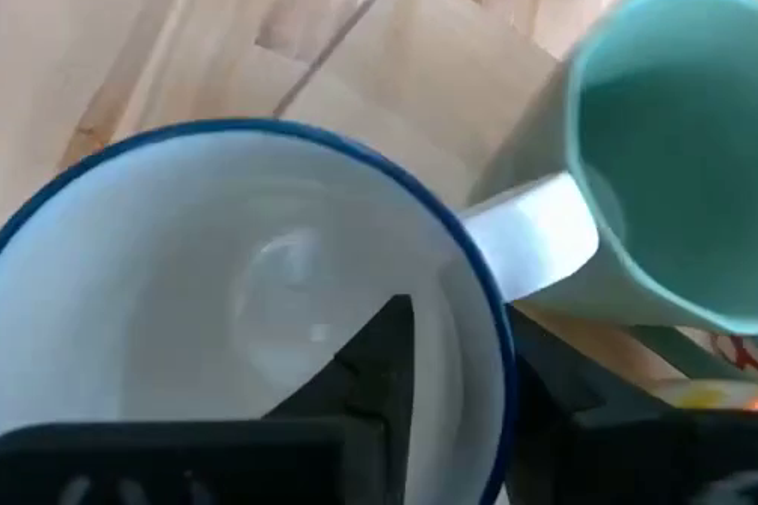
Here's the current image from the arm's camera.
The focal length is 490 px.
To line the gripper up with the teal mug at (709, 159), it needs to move 9.5 centimetres right.
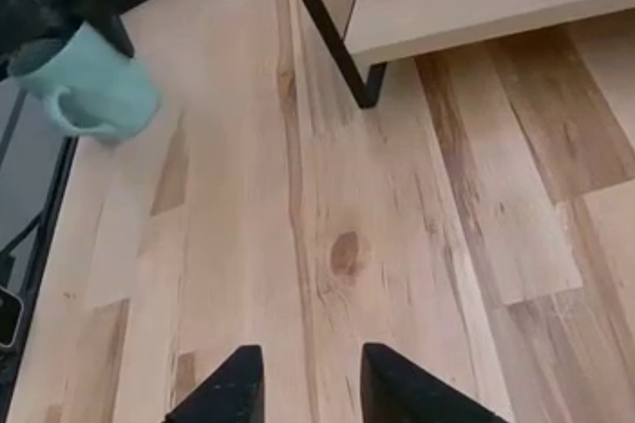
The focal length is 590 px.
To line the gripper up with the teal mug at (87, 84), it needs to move 15.5 centimetres left.
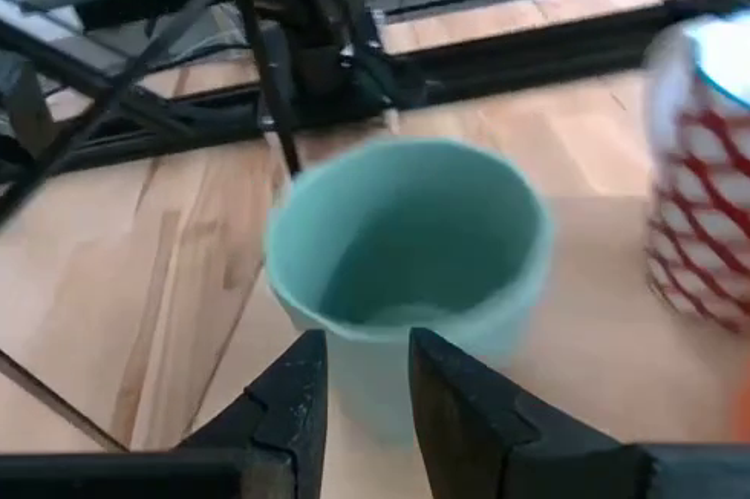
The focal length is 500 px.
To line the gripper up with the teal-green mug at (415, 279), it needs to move 2.8 centimetres right.
